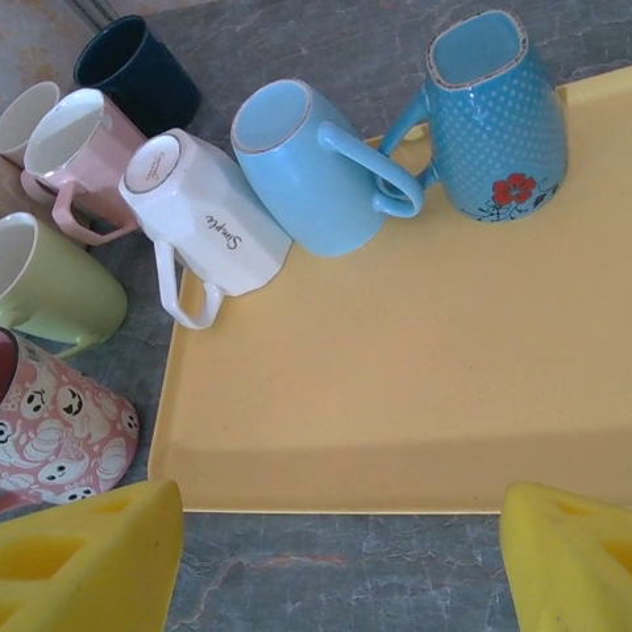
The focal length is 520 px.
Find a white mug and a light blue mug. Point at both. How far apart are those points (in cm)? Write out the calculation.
White mug: at (196, 207), depth ≈ 32.1 cm
Light blue mug: at (302, 157), depth ≈ 30.2 cm
Offset in the image plane ≈ 7.2 cm
Depth offset = 32.1 - 30.2 = 1.9 cm
Straight-line distance = √(offset in the image plane² + depth offset²) = √(7.2² + 1.9²) = 7.4 cm
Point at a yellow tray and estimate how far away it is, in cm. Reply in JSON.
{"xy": [568, 345], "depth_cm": 28.5}
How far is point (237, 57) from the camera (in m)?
0.544
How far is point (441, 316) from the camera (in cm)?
32.4
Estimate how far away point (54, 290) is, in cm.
38.2
